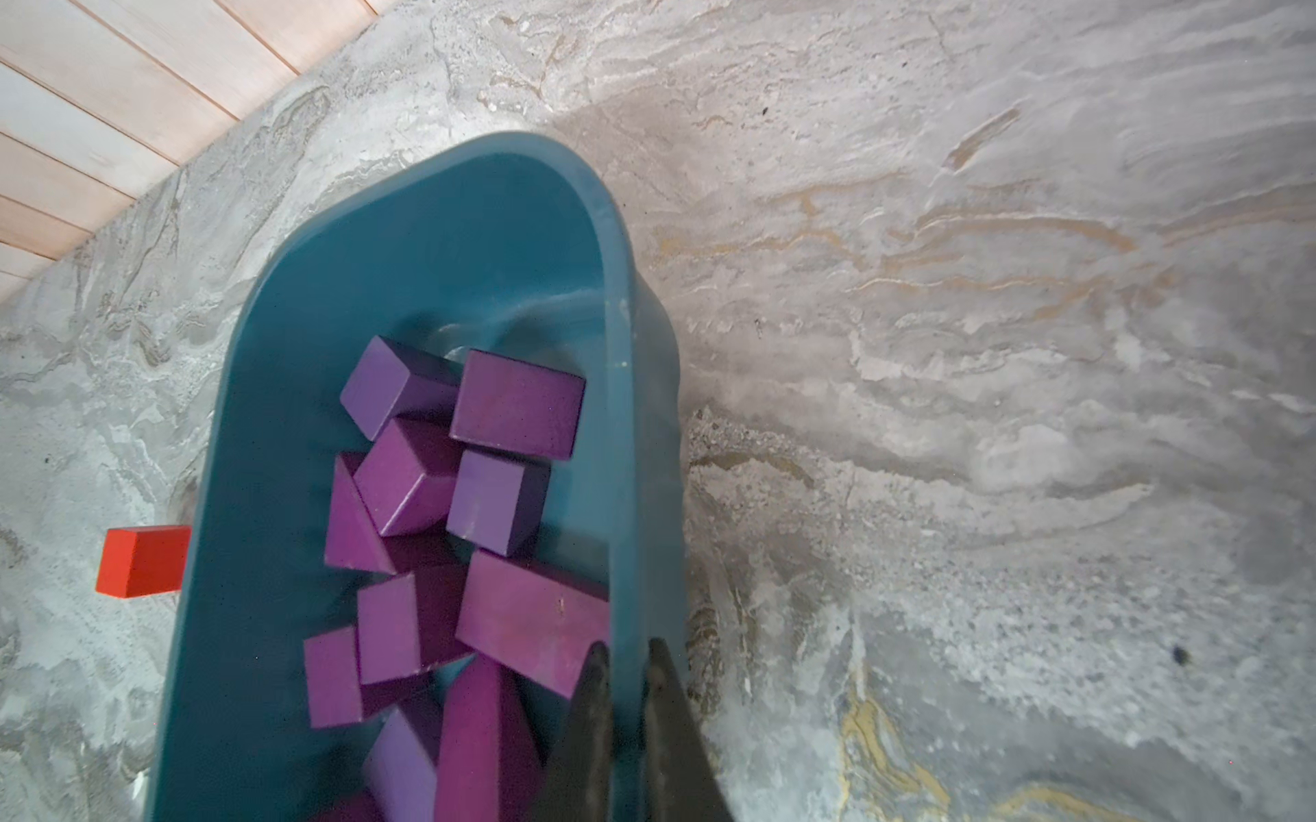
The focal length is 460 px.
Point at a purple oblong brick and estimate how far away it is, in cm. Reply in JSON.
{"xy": [518, 401], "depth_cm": 16.5}
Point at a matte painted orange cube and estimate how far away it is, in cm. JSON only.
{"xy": [144, 557], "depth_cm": 23.5}
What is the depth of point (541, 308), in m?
0.18
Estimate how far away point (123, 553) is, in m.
0.23
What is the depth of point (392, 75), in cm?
26.3
